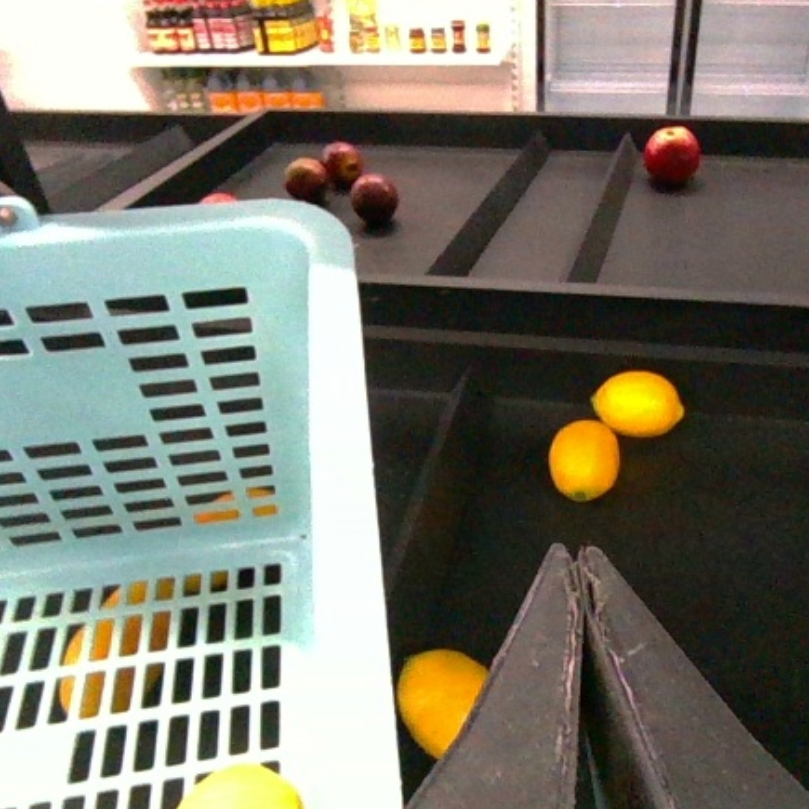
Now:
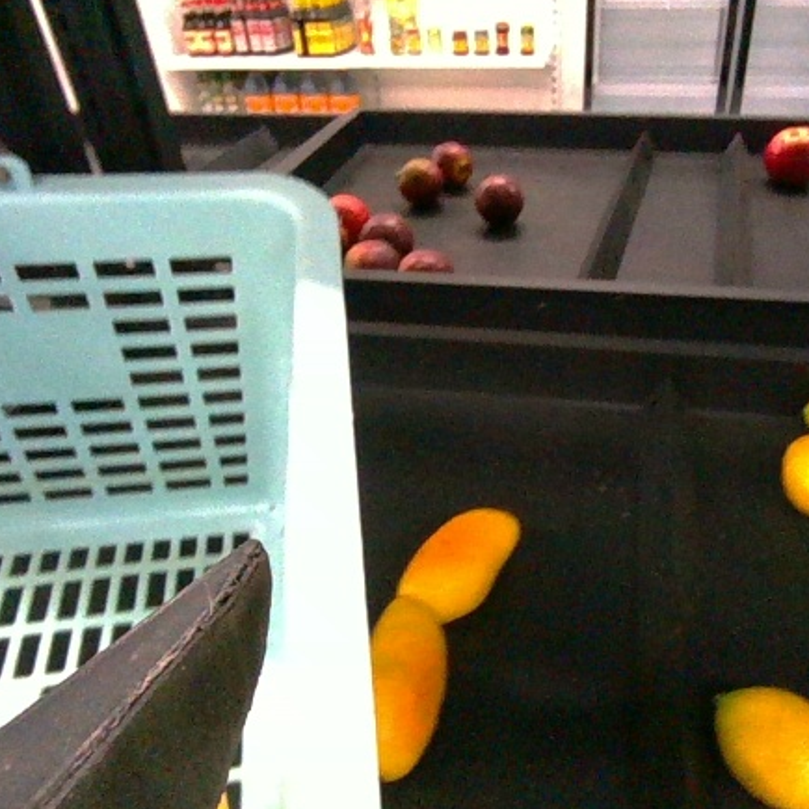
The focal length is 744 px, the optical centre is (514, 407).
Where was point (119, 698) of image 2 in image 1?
on the gripper
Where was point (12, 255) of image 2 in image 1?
[22, 298]
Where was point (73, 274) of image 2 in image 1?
[86, 313]
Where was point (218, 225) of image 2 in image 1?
[230, 257]
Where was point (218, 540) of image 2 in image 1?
[250, 571]
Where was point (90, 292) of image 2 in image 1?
[104, 331]
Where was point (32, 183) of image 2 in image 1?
[39, 223]
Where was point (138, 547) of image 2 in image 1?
[171, 582]
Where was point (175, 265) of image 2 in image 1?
[189, 299]
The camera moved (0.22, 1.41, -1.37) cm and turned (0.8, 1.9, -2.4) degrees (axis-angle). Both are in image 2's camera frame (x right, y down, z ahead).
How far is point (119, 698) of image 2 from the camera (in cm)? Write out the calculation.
Match in image 1: it moves with the camera, so can't triangulate
Depth by eye ≈ 7.0 cm
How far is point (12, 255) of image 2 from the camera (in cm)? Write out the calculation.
Match in image 1: (22, 298)
Lens distortion: small
With the camera's turn undone = (22, 298) rotated by (-0.8, -1.9, 2.4) degrees = (-8, 285)
Shift in y = 285 - 255 = 30 px
Pixels from centre = 285 - 407 = -122 px
Depth = (focal length * move down - pixels from centre * move ahead) / shift = (744 * 1.41 - (-122) * (-1.37)) / 30 = (1049.04 - 167.14) / 30 = 881.9 / 30 = 29.4 cm
